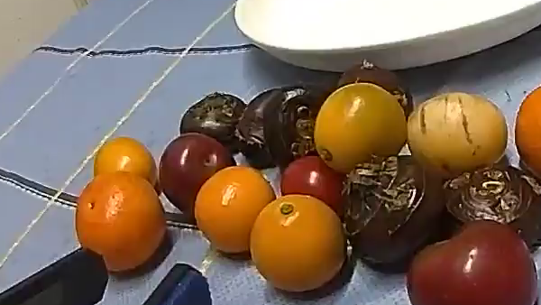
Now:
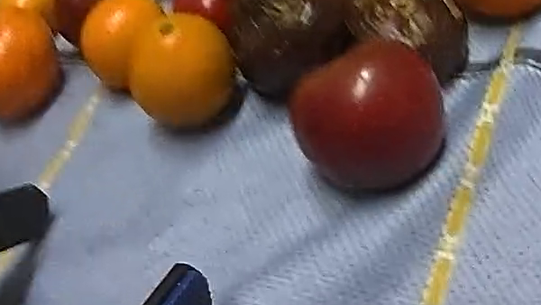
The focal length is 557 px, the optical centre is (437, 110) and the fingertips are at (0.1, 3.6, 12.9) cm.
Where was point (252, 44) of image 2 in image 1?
[364, 223]
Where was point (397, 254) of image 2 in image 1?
out of view
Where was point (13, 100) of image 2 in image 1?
[125, 258]
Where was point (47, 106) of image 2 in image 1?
[157, 264]
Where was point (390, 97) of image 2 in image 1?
[493, 270]
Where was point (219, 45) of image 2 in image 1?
[333, 223]
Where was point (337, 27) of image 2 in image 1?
[439, 209]
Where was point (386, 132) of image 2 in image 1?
[490, 298]
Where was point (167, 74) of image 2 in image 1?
[288, 249]
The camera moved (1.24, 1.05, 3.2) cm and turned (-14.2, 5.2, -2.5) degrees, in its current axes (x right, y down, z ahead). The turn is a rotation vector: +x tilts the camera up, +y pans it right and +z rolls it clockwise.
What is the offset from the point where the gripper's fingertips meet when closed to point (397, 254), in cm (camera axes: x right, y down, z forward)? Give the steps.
Same point in image 1: out of view, so can't triangulate
Depth ≈ 14.1 cm
Right of the camera ≈ -1.0 cm
Down from the camera ≈ 3.8 cm
From the fingertips = (right, down, depth) - fingertips = (-1.0, 3.8, 14.1) - (0.1, 3.6, 12.9) = (-1.1, 0.2, 1.2) cm
Between the fingers? maybe
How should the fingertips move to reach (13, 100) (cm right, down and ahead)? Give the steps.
Same point in image 1: (125, 258)
Lens distortion: too large to triangulate
Depth ≈ 17.9 cm
Right of the camera ≈ -17.3 cm
Down from the camera ≈ -0.4 cm
From the fingertips = (right, down, depth) - fingertips = (-17.3, -0.4, 17.9) - (0.1, 3.6, 12.9) = (-17.4, -4.0, 5.0) cm
Between the fingers? no
